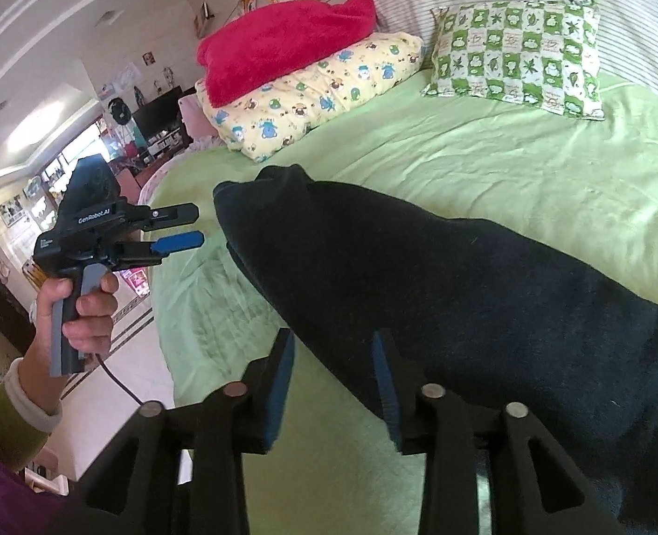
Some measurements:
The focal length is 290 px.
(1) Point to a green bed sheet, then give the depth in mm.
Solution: <522, 164>, 245 millimetres
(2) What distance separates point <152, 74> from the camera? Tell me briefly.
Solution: About 1909 millimetres from the camera.
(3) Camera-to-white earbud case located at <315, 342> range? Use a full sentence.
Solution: I can't tell, because I don't see any white earbud case.
